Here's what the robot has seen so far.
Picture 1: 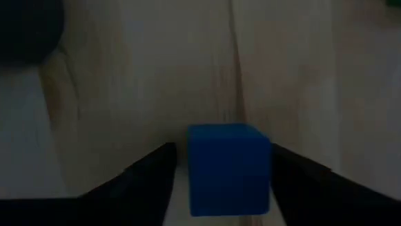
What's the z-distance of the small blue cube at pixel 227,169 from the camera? Around 0.080 metres.
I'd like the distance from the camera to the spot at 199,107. The camera is 0.104 metres from the spot at 199,107.
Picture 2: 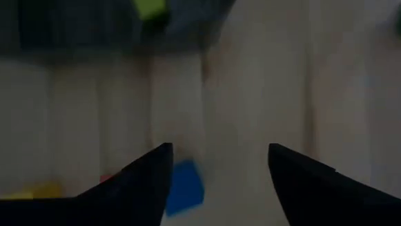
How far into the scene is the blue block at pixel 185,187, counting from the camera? Roughly 0.165 metres from the viewpoint.
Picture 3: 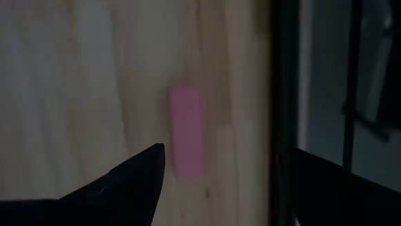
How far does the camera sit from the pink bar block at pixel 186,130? Estimated at 0.173 metres.
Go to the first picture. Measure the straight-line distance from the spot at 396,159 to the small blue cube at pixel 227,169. ~0.094 metres
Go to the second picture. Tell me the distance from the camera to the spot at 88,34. That's 0.194 metres.
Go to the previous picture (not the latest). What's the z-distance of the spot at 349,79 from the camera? It's roughly 0.184 metres from the lens.
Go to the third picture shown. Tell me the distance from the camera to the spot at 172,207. 0.194 metres or so.
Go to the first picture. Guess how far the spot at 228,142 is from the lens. The depth is 0.080 metres.
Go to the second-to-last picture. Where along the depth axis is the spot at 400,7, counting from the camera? It's 0.182 metres away.
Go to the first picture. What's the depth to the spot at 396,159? It's roughly 0.112 metres from the lens.
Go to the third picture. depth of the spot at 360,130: Somewhere near 0.206 metres.
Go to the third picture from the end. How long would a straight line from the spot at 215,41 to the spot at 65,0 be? approx 0.067 metres
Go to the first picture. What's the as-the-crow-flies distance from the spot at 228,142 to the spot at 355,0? Roughly 0.091 metres in a straight line.
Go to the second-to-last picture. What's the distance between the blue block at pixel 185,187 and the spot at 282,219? Just about 0.088 metres.
